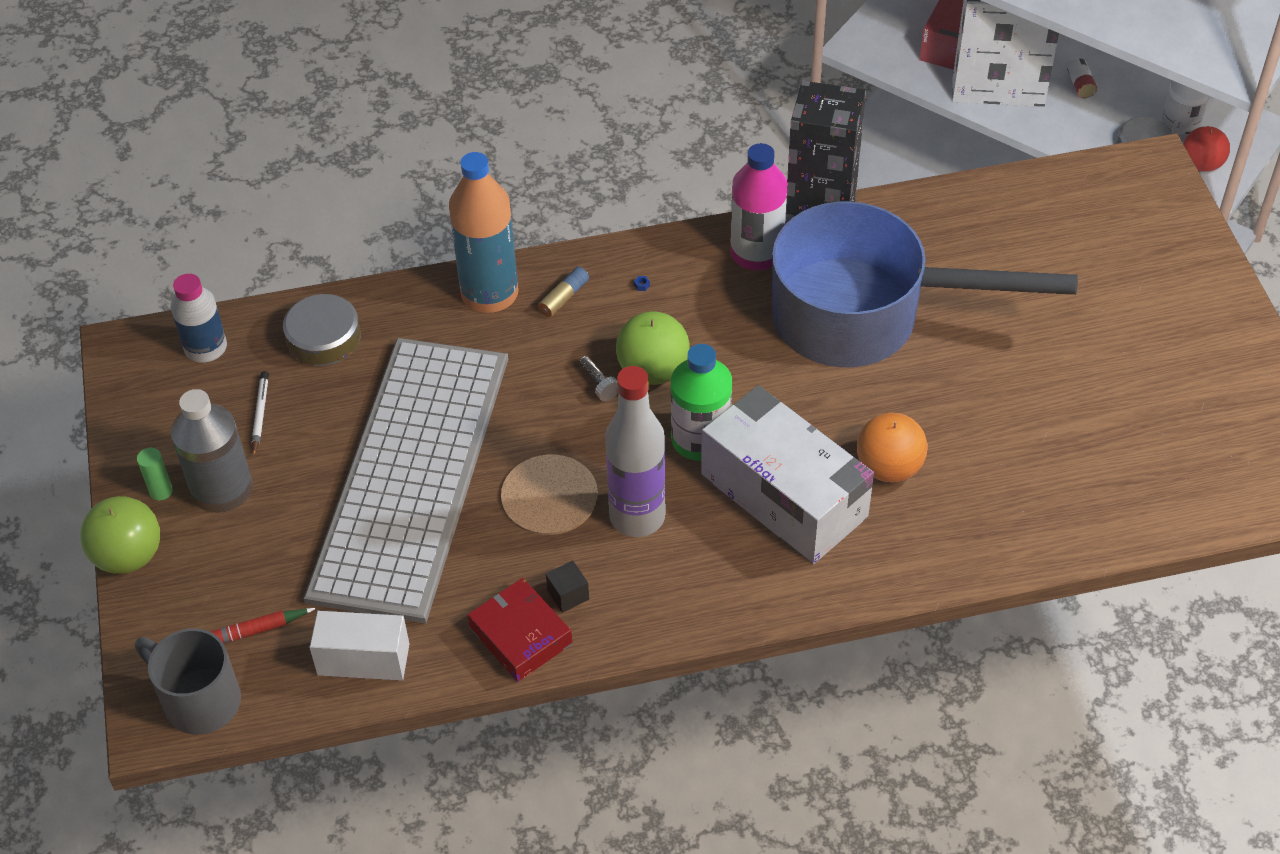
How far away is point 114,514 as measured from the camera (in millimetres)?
2027

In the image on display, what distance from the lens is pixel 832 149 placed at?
2208 mm

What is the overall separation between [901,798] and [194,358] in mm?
1187

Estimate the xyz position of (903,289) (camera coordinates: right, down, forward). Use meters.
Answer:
(0.306, -0.160, 2.289)

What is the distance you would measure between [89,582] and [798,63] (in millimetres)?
1618

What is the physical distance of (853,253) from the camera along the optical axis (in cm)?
231.0

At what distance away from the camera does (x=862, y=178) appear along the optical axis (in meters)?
3.495

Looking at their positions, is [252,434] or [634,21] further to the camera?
[634,21]

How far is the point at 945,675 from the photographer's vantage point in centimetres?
289.4

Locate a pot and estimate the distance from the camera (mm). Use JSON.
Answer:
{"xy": [866, 276], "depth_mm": 2302}

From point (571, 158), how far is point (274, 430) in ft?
4.881

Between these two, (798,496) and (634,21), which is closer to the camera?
(798,496)

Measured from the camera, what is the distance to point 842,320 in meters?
2.158

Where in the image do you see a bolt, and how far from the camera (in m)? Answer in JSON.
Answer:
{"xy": [604, 384], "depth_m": 2.181}

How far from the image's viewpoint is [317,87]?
3688 mm

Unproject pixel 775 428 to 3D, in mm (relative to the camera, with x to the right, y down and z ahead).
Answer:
(142, 2, 2070)

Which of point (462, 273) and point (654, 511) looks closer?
point (654, 511)

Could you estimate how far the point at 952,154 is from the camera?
11.572ft

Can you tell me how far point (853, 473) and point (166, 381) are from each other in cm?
78.8
